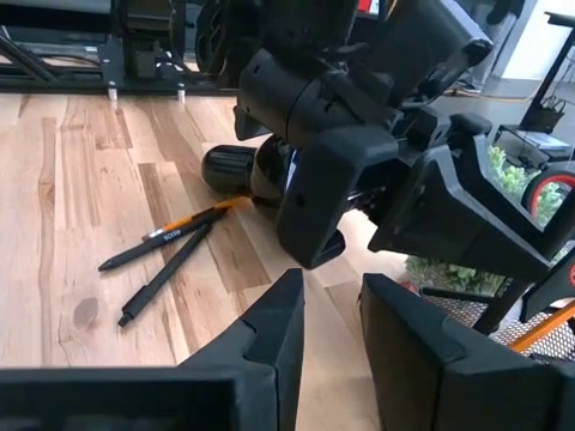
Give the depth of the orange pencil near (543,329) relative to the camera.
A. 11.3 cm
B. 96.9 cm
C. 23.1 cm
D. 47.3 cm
C
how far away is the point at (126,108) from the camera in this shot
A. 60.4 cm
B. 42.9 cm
A
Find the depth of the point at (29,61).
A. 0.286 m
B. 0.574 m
B
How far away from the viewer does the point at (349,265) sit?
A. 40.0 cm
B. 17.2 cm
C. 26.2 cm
A
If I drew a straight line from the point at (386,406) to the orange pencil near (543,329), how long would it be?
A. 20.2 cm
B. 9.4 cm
A
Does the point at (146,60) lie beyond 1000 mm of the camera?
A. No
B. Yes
A
